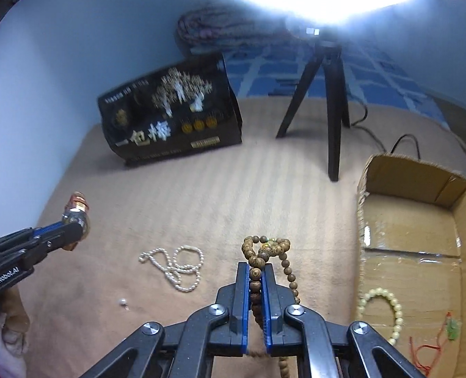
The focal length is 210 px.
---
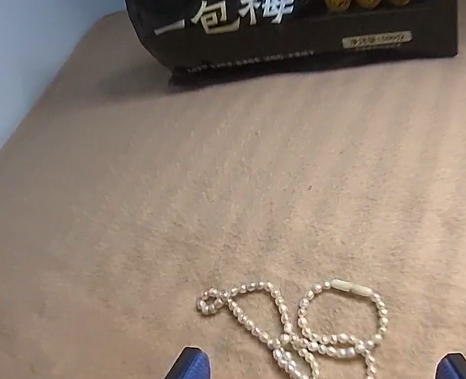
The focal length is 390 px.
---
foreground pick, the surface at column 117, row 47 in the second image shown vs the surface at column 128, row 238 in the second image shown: the surface at column 128, row 238 in the second image shown
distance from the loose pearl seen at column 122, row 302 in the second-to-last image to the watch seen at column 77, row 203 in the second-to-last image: 13.2 cm
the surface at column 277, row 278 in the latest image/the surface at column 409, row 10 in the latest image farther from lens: the surface at column 409, row 10 in the latest image
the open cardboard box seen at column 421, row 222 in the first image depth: 17.9 cm
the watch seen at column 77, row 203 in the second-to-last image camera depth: 17.2 cm
